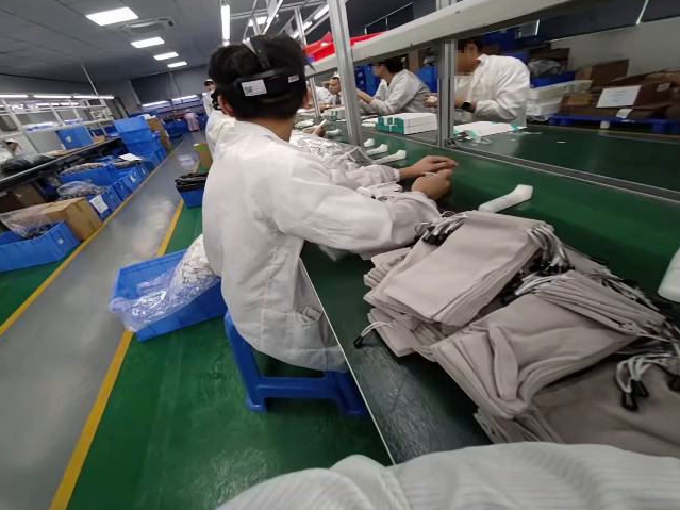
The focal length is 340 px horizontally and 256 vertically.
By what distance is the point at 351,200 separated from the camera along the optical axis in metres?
0.595

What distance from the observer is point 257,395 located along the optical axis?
3.636 ft

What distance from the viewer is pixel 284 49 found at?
0.519 m

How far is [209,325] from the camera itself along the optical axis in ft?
5.163

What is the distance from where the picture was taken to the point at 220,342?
4.892ft

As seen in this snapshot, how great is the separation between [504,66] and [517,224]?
1.787m

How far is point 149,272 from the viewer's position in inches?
66.75

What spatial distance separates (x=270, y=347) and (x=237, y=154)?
62.6 cm

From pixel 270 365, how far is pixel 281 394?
0.225 meters

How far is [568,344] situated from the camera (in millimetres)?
365

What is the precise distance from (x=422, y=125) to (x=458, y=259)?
140.0 centimetres

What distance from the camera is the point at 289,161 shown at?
0.526 metres

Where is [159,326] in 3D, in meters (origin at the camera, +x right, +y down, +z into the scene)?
(-0.834, 0.440, 1.494)

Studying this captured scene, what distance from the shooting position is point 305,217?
58.3cm

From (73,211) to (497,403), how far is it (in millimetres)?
3684

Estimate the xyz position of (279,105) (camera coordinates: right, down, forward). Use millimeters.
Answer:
(-116, -391, 610)

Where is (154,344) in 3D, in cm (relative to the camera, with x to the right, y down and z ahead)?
(-84.3, 54.3, 147.5)
